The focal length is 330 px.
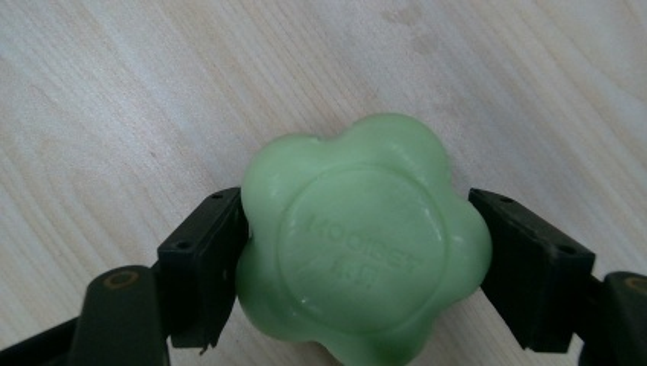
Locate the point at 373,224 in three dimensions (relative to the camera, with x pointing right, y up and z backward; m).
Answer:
(0.010, -0.009, -0.067)

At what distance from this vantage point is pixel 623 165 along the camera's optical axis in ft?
0.37

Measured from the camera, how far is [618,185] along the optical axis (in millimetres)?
113

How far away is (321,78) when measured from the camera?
108 millimetres

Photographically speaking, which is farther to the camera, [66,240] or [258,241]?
[66,240]

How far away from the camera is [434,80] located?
0.11 metres

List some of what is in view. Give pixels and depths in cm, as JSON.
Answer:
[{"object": "green flower-shaped soap bar", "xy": [366, 241], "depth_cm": 6.8}]

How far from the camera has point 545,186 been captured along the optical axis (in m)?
0.11

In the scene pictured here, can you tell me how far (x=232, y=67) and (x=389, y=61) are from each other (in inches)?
2.01

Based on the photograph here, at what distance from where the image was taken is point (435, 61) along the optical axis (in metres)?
0.11

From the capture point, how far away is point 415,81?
0.11 metres

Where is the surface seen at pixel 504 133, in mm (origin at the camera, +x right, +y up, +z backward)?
(61, 17, -111)

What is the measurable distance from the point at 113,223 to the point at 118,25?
6.4 cm

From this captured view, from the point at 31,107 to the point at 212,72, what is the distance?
0.194 feet

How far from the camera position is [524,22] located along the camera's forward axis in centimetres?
10.8

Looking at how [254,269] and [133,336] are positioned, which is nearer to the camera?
[133,336]

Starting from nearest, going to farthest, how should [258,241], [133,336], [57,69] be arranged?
[133,336], [258,241], [57,69]

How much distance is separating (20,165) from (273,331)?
0.331 feet
